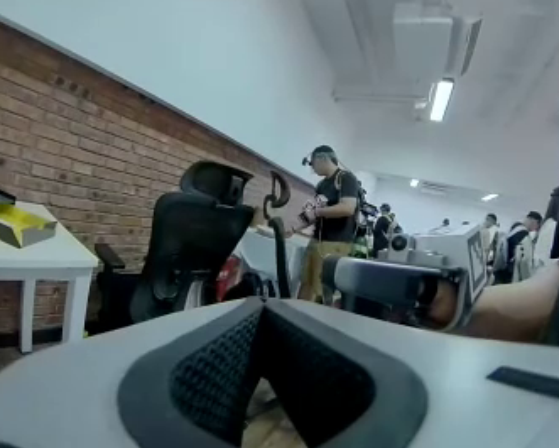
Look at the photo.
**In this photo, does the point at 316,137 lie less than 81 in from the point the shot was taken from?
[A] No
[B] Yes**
[A]

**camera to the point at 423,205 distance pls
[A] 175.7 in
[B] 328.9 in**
[A]

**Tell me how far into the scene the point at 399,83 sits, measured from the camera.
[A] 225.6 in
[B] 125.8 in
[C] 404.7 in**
[B]

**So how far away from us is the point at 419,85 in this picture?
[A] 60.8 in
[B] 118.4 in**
[B]

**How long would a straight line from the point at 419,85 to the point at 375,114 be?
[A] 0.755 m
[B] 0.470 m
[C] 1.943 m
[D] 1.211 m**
[D]

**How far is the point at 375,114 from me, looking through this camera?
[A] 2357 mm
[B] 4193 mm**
[B]

